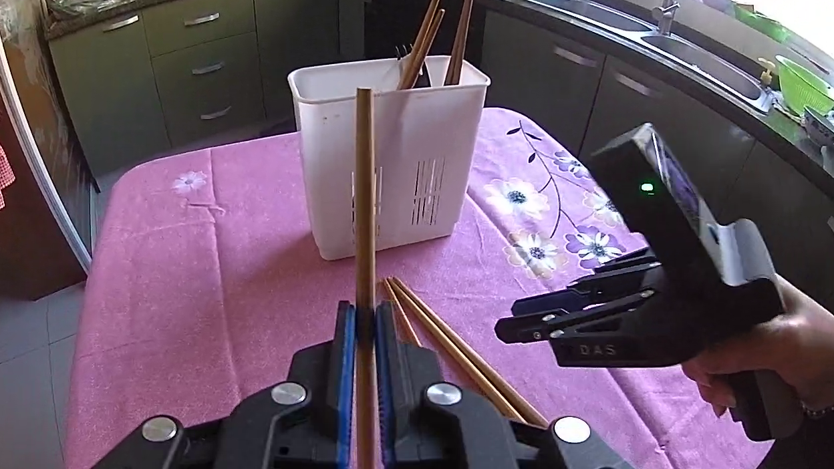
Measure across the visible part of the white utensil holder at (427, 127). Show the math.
Physical span ≈ 16.1 cm
Opposite edges: (386, 59), (413, 242)
Span in pixels = √((413 - 386)² + (242 - 59)²) = 185 px
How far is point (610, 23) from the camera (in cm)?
103.9
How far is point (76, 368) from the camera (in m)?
0.261
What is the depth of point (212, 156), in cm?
49.5
